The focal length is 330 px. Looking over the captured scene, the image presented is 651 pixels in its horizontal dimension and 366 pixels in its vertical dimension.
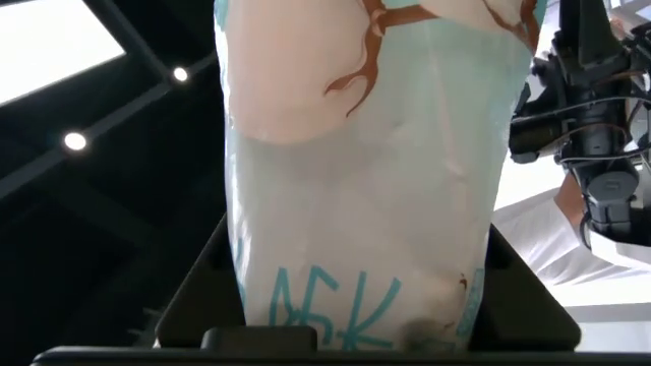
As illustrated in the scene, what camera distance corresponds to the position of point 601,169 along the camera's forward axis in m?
0.444

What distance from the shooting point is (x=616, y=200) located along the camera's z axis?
0.463 m

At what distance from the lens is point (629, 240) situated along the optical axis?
49.8 centimetres

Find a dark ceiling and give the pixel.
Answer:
(121,244)

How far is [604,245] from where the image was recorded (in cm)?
51.7

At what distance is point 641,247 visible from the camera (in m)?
0.492
